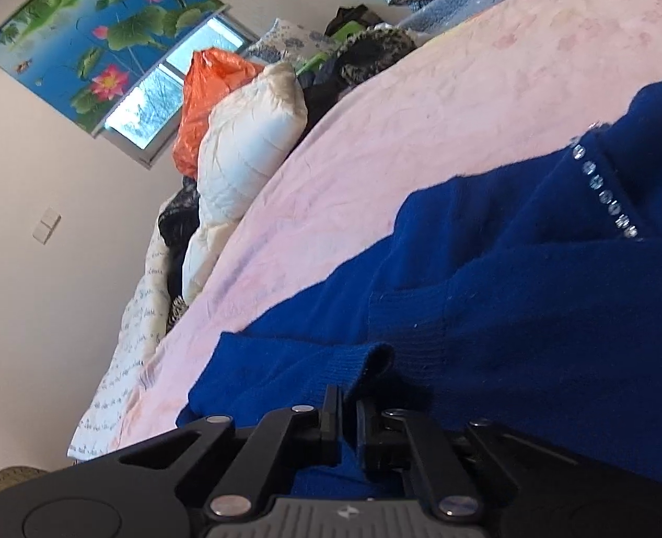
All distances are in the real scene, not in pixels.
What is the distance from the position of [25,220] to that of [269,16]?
6.527ft

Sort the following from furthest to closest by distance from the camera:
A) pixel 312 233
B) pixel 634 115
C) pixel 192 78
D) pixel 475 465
1. pixel 192 78
2. pixel 312 233
3. pixel 634 115
4. pixel 475 465

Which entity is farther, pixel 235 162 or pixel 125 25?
pixel 125 25

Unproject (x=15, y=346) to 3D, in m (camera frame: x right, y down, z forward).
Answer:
(-1.681, 0.362, 1.523)

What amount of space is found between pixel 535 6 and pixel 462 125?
0.21 metres

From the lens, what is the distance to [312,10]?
2.40m

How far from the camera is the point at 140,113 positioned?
1.91m

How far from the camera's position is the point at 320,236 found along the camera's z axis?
1.173ft

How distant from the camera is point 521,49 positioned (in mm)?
279

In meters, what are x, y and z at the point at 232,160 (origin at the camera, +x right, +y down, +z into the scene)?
(-0.183, -0.204, 0.689)

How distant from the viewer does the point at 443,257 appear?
0.19 meters

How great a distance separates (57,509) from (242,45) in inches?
105.93

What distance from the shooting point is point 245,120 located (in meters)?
0.68

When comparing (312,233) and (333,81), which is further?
(333,81)

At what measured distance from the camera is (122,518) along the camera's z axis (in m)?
0.04

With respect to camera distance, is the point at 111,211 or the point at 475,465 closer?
the point at 475,465

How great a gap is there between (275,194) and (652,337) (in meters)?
0.55

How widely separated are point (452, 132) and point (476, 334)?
21.0 cm

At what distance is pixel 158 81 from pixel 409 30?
1863mm

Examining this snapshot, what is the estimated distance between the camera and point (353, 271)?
0.858 feet

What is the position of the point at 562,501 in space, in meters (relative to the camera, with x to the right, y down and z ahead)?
(0.039, 0.038, 0.048)

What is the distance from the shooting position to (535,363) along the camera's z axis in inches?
4.37

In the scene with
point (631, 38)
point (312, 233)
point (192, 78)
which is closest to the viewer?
point (631, 38)
